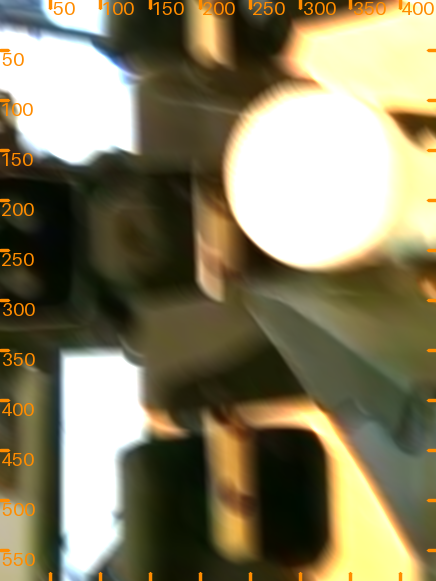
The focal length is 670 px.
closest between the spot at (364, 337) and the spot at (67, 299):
the spot at (364, 337)
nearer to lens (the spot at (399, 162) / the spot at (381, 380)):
the spot at (381, 380)
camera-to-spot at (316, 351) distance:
3 inches
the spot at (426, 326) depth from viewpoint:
3 inches
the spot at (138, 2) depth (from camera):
7 inches
